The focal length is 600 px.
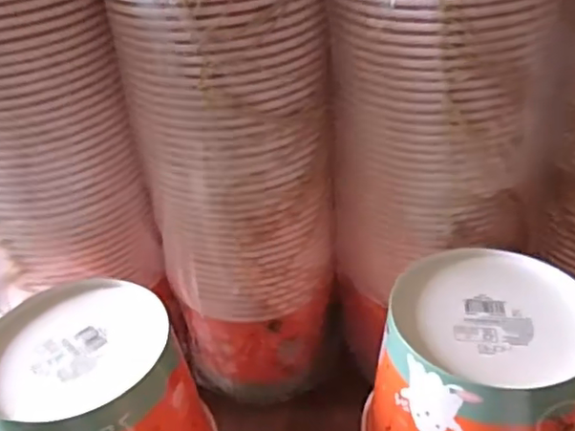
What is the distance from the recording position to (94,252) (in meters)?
0.524

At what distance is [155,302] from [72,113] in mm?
160

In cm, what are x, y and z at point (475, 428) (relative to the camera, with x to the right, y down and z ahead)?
(11.2, 12.7, 35.7)

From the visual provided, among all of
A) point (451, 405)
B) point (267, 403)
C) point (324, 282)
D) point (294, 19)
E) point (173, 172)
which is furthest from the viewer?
point (267, 403)

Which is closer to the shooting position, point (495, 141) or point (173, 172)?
point (495, 141)

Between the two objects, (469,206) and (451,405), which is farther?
(469,206)

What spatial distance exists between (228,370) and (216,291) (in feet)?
0.402

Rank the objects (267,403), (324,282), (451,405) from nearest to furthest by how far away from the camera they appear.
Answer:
(451,405) → (324,282) → (267,403)

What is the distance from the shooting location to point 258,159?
0.456 m

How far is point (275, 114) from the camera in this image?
17.47 inches

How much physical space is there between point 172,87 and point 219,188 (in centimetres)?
8.3

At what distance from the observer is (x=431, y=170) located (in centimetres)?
45.0

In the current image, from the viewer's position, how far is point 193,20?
1.298ft

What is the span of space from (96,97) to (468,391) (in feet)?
1.129

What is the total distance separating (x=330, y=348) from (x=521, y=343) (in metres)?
0.279

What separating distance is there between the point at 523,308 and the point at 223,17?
0.279 meters

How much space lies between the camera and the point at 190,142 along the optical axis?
1.454ft

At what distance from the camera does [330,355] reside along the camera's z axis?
629mm

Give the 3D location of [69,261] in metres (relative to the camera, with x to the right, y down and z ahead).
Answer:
(-0.190, 0.040, 0.516)

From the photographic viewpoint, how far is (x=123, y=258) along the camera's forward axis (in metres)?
0.548

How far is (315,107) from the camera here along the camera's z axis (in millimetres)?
461

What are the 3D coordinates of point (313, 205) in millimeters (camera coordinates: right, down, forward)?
(22, -8, 496)
